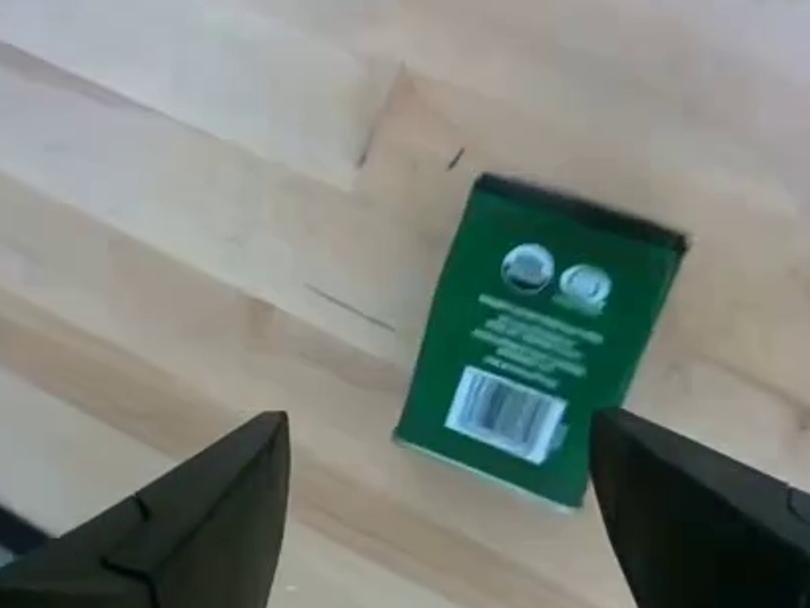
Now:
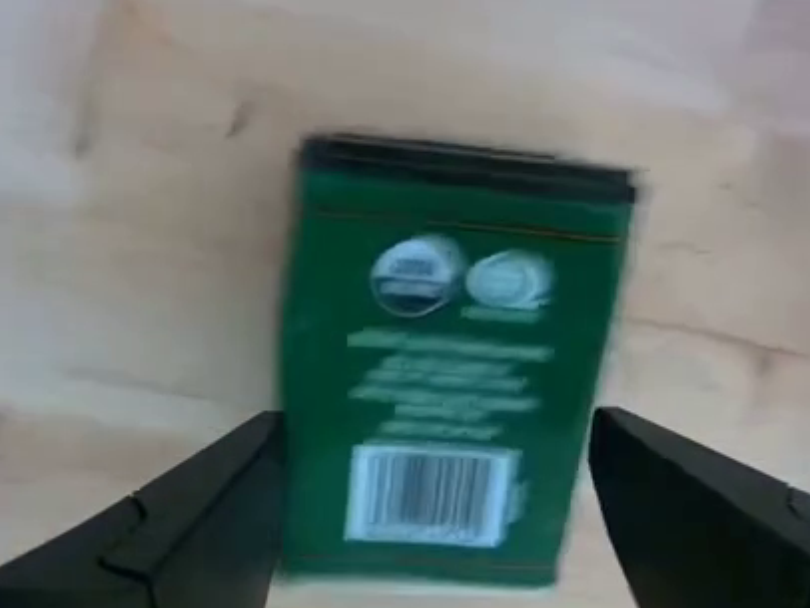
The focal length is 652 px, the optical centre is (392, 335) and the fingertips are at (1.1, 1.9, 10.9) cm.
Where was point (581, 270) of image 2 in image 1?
[633, 287]
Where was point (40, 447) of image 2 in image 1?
[285, 337]
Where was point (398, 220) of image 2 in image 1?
[525, 231]
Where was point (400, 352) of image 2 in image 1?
[508, 314]
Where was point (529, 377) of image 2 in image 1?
[584, 353]
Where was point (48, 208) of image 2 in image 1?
[335, 192]
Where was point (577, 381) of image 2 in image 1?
[618, 365]
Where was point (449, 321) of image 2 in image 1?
[542, 302]
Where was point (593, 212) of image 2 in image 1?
[648, 252]
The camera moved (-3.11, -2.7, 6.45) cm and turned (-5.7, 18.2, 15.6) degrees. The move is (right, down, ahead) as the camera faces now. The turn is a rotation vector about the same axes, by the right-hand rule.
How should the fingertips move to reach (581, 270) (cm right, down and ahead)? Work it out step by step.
In image 1: (633, 287)
Lens distortion: small
Without the rotation = (633, 287) rotated by (5.7, -18.2, -15.6) degrees = (391, 193)
Shift in x = 391 − 581 = -190 px
Pixels from centre = 391 − 392 = -1 px
Depth = (focal length × move right − pixels from centre × move ahead) / shift = (652 × (-3.11) − (-1) × 6.45) / (-190) = (-2027.72 − (-6.45)) / (-190) = -2021.27 / (-190) = 10.6 cm
Right of the camera = (x − centre x) × depth / focal length = (581 − 392) × 10.6 / 652 = 3.1 cm
Down from the camera = (y − centre y) × depth / focal length = (270 − 335) × 10.6 / 652 = -1.1 cm
From the fingertips = (right, down, depth) − fingertips = (3.1, -1.1, 10.6) − (1.1, 1.9, 10.9) = (2.0, -3.0, -0.3) cm
Would closing now pinch that exact spot? no
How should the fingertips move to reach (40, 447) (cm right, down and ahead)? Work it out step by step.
In image 1: (285, 337)
Lens distortion: small
Without the rotation = (285, 337) rotated by (5.7, -18.2, -15.6) degrees = (50, 331)
Shift in y = 331 − 447 = -116 px
Pixels from centre = 331 − 335 = -4 px
Depth = (focal length × move down − pixels from centre × move ahead) / shift = (652 × (-2.7) − (-4) × 6.45) / (-116) = (-1760.4 − (-25.8)) / (-116) = -1734.6 / (-116) = 15.0 cm
Right of the camera = (x − centre x) × depth / focal length = (40 − 392) × 15.0 / 652 = -8.1 cm
Down from the camera = (y − centre y) × depth / focal length = (447 − 335) × 15.0 / 652 = 2.6 cm
From the fingertips = (right, down, depth) − fingertips = (-8.1, 2.6, 15.0) − (1.1, 1.9, 10.9) = (-9.2, 0.7, 4.1) cm
Would closing now pinch that exact spot? no
